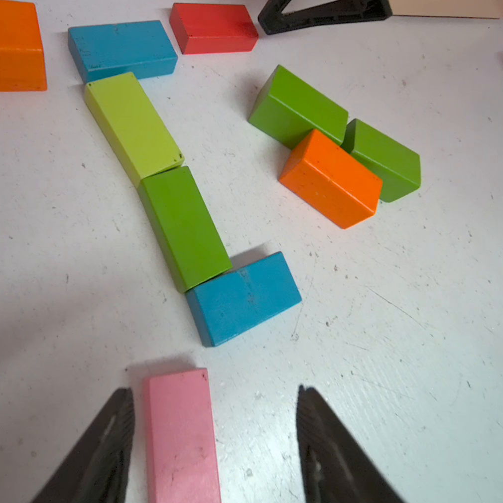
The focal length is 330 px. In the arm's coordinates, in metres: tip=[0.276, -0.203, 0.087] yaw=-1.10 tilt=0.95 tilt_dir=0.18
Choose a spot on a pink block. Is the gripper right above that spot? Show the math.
Pink block: pixel (179, 423)
Going straight down, the gripper lands at: (160, 397)
Offset right in the image ≈ 0.009 m
Offset up in the image ≈ -0.010 m
Image right, in the arm's axes = (cos(yaw), sin(yaw)) = (cos(-1.10), sin(-1.10)) = (0.454, -0.891)
Image up, in the arm's axes = (-sin(yaw), cos(yaw)) = (0.891, 0.454)
Move = offset right · image right + offset up · image up = 0.009 · (0.454, -0.891) + (-0.010) · (0.891, 0.454) = (-0.005, -0.013) m
Target = tip + move = (0.276, -0.203) + (-0.005, -0.013) = (0.271, -0.216) m
Distance to move = √((-0.005)² + (-0.013)²) = 0.014 m
Lined up (within 0.02 m)? 0.014 < 0.02, so yes
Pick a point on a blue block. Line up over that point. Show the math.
Blue block: pixel (232, 303)
Going straight down, the gripper lands at: (160, 397)
Offset right in the image ≈ 0.035 m
Offset up in the image ≈ 0.040 m
Image right, in the arm's axes = (cos(yaw), sin(yaw)) = (cos(-1.10), sin(-1.10)) = (0.454, -0.891)
Image up, in the arm's axes = (-sin(yaw), cos(yaw)) = (0.891, 0.454)
Move = offset right · image right + offset up · image up = 0.035 · (0.454, -0.891) + 0.040 · (0.891, 0.454) = (0.052, -0.013) m
Target = tip + move = (0.276, -0.203) + (0.052, -0.013) = (0.328, -0.216) m
Distance to move = √(0.052² + (-0.013)²) = 0.054 m
Lined up to begin with (within 0.02 m)? 0.054 ≥ 0.02, so no
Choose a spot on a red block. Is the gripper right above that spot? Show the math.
Red block: pixel (212, 29)
Going straight down, the gripper lands at: (160, 397)
Offset right in the image ≈ 0.022 m
Offset up in the image ≈ 0.215 m
Image right, in the arm's axes = (cos(yaw), sin(yaw)) = (cos(-1.10), sin(-1.10)) = (0.454, -0.891)
Image up, in the arm's axes = (-sin(yaw), cos(yaw)) = (0.891, 0.454)
Move = offset right · image right + offset up · image up = 0.022 · (0.454, -0.891) + 0.215 · (0.891, 0.454) = (0.202, 0.078) m
Target = tip + move = (0.276, -0.203) + (0.202, 0.078) = (0.478, -0.125) m
Distance to move = √(0.202² + 0.078²) = 0.217 m
Lined up (within 0.02 m)? 0.217 ≥ 0.02, so no
